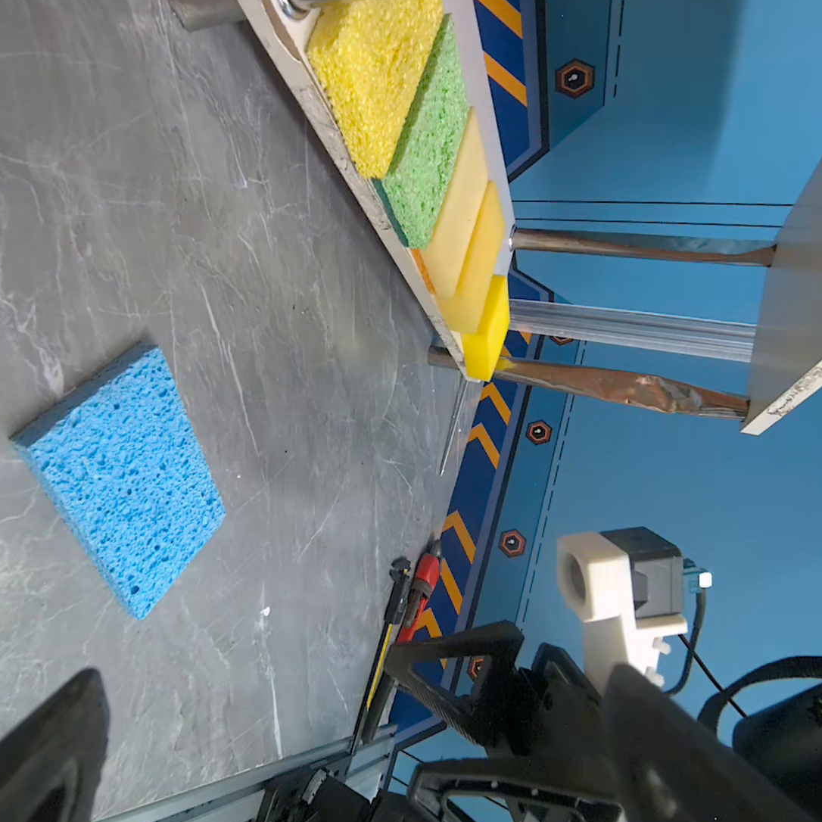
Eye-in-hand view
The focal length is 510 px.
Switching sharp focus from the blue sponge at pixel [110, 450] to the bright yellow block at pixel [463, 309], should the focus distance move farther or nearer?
Farther.
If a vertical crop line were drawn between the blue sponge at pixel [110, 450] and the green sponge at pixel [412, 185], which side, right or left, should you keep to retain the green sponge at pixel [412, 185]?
Right.
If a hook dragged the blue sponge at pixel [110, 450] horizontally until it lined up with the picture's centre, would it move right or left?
Right.
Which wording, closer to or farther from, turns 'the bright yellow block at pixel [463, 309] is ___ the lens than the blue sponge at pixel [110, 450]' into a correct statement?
Farther from.
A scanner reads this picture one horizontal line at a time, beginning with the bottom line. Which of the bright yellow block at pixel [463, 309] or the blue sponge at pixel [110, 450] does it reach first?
The blue sponge.
